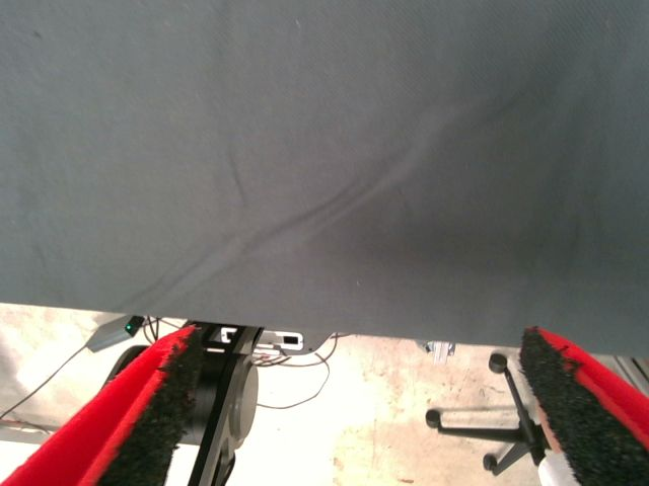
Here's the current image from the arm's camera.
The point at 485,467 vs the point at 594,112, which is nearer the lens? point at 594,112
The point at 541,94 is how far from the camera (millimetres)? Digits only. 154
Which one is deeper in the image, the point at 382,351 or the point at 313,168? point at 382,351
